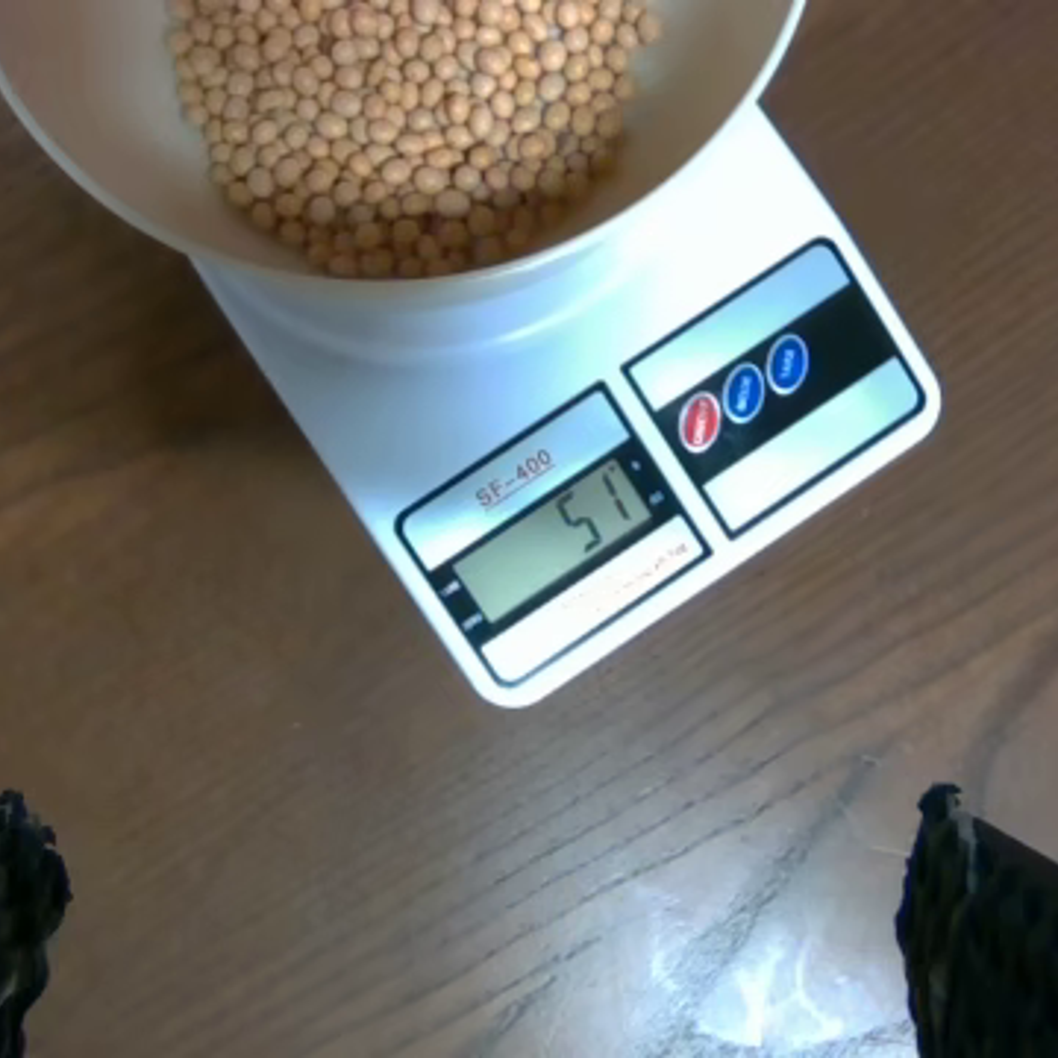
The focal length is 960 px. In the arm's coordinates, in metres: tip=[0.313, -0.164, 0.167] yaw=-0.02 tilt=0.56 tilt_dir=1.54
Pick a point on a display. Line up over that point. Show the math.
Display: pixel (589, 515)
Going straight down, the gripper lands at: (478, 716)
Gap right in the image ≈ 0.029 m
Gap up in the image ≈ 0.055 m
Image right, in the arm's axes = (cos(yaw), sin(yaw)) = (cos(-0.02), sin(-0.02)) = (1.000, -0.020)
Image up, in the arm's axes = (-sin(yaw), cos(yaw)) = (0.020, 1.000)
Move = gap right × image right + gap up × image up = 0.029 × (1.000, -0.020) + 0.055 × (0.020, 1.000) = (0.030, 0.054) m
New position = tip + move = (0.313, -0.164) + (0.030, 0.054) = (0.343, -0.110) m
Distance to move = √(0.030² + 0.054²) = 0.062 m
Lined up before moving (within 0.02 m)? 0.062 ≥ 0.02, so no
